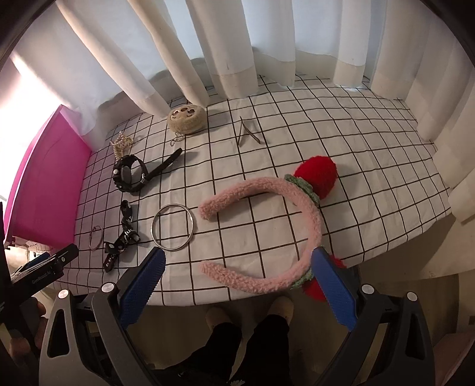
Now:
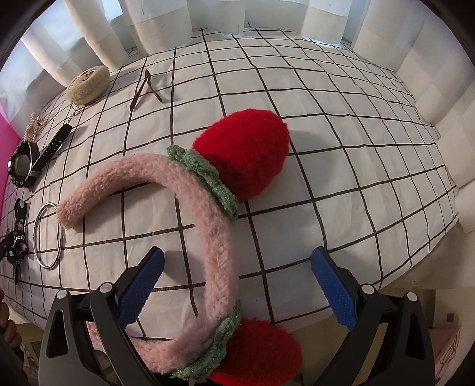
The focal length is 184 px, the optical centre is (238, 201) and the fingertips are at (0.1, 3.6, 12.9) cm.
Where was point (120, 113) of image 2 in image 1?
[228, 147]
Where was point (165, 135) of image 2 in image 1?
[269, 166]
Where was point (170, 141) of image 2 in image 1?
[274, 169]
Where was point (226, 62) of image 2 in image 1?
[292, 115]
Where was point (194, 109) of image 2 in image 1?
[283, 151]
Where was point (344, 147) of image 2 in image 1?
[363, 172]
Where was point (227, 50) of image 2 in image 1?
[288, 102]
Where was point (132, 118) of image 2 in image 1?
[241, 152]
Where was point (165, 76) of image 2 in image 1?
[253, 122]
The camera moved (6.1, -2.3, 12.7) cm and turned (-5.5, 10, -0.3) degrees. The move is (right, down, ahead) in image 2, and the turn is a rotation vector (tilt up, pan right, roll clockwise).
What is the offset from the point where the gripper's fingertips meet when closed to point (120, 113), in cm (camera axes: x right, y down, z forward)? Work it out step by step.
Match in image 1: (228, 147)
Lens distortion: too large to triangulate
Estimated depth ~ 15.0 cm
Right of the camera ~ -12.7 cm
Down from the camera ~ -9.5 cm
From the fingertips = (right, down, depth) - fingertips = (-12.7, -9.5, 15.0) - (0.1, 3.6, 12.9) = (-12.8, -13.1, 2.1) cm
Between the fingers? no
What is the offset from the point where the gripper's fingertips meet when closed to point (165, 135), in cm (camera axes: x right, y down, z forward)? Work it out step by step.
Match in image 1: (269, 166)
Lens distortion: too large to triangulate
Estimated depth ~ 13.8 cm
Right of the camera ~ -6.1 cm
Down from the camera ~ -5.6 cm
From the fingertips = (right, down, depth) - fingertips = (-6.1, -5.6, 13.8) - (0.1, 3.6, 12.9) = (-6.2, -9.2, 0.9) cm
Between the fingers? no
